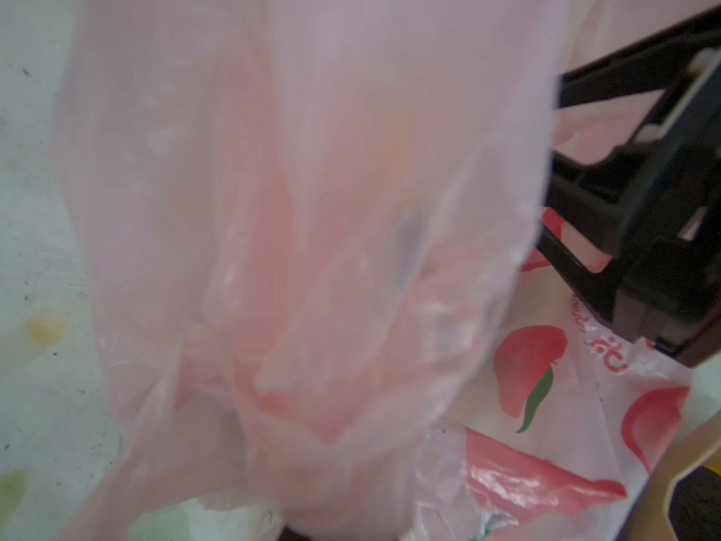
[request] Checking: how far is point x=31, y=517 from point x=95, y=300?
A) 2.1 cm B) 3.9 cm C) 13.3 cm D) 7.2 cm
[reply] D) 7.2 cm
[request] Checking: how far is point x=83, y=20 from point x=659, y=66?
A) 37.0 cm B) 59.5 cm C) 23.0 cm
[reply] C) 23.0 cm
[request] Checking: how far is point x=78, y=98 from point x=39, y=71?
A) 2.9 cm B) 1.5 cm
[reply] B) 1.5 cm
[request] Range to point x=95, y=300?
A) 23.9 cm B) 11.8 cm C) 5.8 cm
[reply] B) 11.8 cm
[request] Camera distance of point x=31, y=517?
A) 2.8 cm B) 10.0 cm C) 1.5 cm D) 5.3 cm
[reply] B) 10.0 cm
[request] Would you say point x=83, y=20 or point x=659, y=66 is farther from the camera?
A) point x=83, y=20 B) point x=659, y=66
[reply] A) point x=83, y=20
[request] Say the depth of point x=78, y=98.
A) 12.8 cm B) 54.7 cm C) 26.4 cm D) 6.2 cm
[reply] A) 12.8 cm
